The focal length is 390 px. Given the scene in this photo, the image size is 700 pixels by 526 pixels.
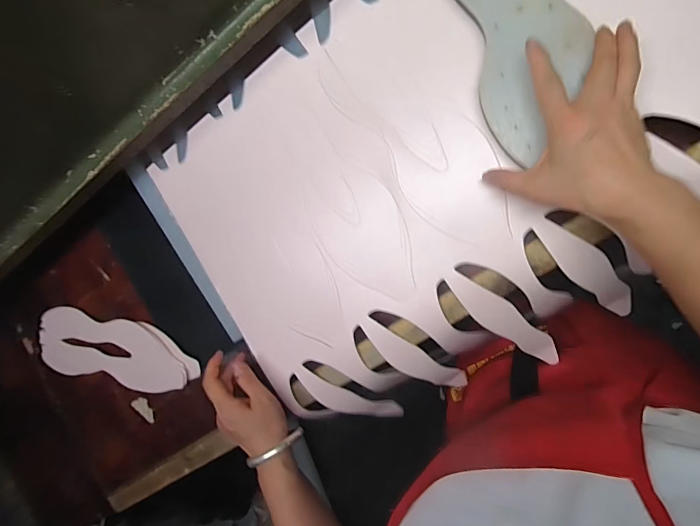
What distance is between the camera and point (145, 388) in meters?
0.568

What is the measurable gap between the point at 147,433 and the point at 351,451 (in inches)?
35.78

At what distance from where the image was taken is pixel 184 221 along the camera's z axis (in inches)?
19.84

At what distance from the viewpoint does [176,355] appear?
0.536 meters

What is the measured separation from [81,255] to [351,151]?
17.65 inches

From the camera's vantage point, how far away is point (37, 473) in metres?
0.636

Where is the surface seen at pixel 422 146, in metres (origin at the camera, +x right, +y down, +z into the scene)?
(0.075, -0.122, 0.404)

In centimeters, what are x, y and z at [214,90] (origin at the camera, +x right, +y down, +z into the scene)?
(-16.2, -20.6, 46.3)

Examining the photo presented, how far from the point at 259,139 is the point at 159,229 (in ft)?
0.614

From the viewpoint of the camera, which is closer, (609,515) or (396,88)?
(609,515)

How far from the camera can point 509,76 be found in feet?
1.171

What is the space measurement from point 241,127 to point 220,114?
0.107 feet

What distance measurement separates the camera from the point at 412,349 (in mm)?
460

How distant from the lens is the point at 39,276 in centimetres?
57.8

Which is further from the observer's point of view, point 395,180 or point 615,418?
point 395,180

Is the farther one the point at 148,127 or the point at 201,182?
the point at 201,182

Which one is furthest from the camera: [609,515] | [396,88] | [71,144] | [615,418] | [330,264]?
[71,144]

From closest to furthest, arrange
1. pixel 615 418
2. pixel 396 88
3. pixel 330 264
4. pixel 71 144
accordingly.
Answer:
pixel 615 418 → pixel 396 88 → pixel 330 264 → pixel 71 144

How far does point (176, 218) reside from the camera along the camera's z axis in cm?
50.8

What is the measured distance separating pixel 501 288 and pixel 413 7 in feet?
0.990

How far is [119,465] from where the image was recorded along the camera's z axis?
0.611 m

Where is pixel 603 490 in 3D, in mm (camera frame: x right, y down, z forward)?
(136, 122, 207)

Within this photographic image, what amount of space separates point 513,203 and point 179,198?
40.4cm
